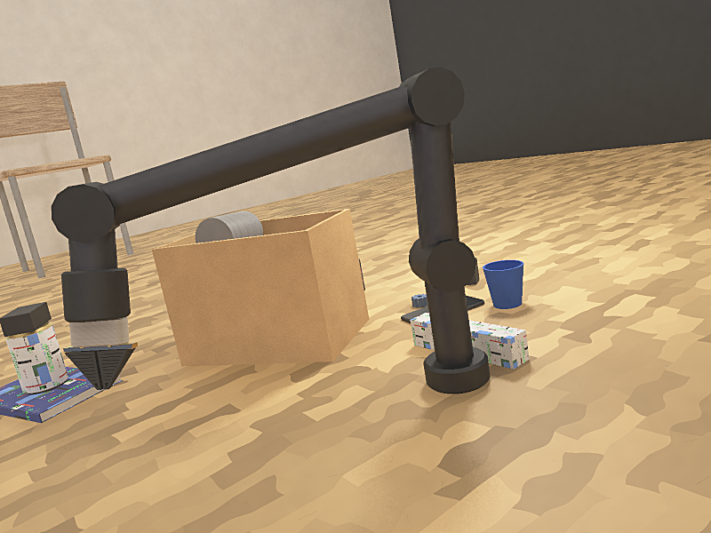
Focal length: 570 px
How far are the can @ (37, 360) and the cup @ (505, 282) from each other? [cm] Approx. 81.8 centimeters
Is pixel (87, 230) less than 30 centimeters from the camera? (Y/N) N
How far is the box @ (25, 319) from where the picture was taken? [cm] Approx. 95.6 centimeters
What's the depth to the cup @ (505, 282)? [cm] Approx. 102.0 centimeters
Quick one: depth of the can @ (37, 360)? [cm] Approx. 97.3 centimeters
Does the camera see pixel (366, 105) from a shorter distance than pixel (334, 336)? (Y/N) Y
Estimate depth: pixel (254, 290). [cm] Approx. 95.0 centimeters
